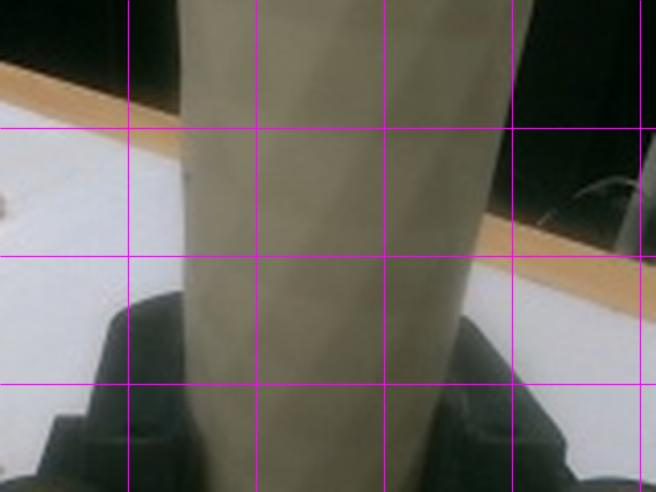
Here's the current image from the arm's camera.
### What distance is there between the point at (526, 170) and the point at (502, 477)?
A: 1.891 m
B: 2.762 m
A: 1.891 m

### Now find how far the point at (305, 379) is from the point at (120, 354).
0.027 m

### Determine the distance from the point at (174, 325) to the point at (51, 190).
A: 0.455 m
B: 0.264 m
A: 0.455 m

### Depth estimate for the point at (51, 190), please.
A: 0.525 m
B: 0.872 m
A: 0.525 m

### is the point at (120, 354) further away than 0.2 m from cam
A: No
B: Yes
A: No

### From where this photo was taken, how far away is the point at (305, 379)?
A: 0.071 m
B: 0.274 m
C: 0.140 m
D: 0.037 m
A: 0.071 m

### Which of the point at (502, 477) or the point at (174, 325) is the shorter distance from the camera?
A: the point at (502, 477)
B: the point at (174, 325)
A: the point at (502, 477)

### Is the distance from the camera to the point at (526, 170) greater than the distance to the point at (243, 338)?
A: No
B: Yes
B: Yes

